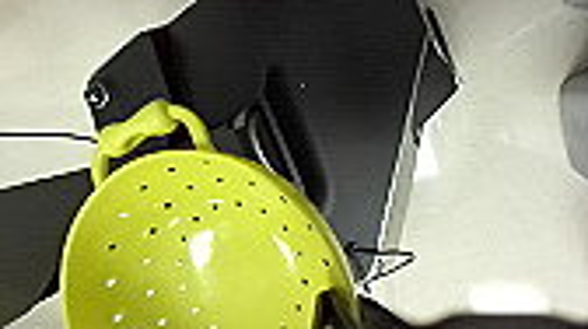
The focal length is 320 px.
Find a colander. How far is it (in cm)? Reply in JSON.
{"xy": [204, 250], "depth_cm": 15.9}
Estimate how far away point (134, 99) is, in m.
0.614
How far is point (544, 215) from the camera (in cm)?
64.3
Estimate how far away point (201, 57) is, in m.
0.579
